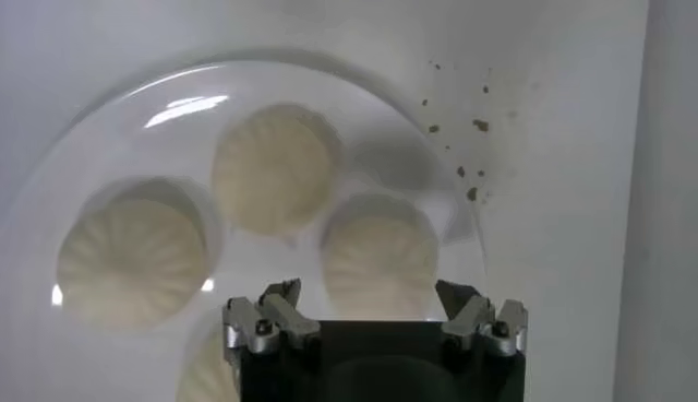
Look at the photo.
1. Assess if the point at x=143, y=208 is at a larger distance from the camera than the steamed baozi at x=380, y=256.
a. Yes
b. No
b.
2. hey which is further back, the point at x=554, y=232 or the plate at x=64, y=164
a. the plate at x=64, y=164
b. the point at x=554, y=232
b.
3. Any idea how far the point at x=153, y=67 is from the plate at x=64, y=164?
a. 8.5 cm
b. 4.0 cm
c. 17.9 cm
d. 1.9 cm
a.
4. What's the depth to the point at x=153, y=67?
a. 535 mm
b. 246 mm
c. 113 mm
b.
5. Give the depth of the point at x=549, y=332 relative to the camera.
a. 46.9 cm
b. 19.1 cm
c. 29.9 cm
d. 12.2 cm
c.
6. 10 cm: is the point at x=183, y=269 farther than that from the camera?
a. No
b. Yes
b.
